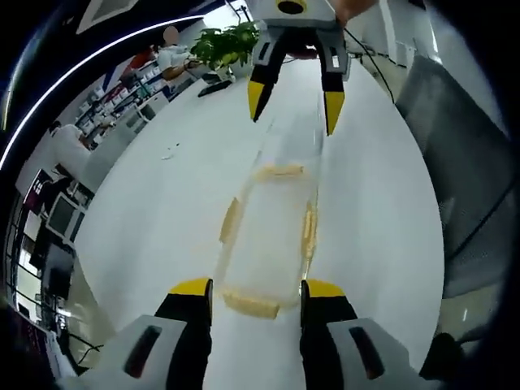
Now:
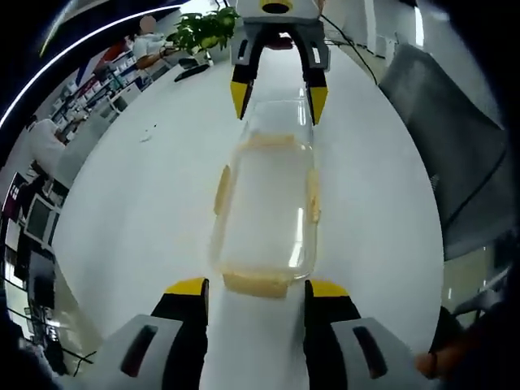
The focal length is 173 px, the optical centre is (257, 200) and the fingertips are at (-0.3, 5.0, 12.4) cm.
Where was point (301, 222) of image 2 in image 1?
[297, 256]
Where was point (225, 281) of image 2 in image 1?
[226, 301]
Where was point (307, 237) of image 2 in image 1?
[300, 272]
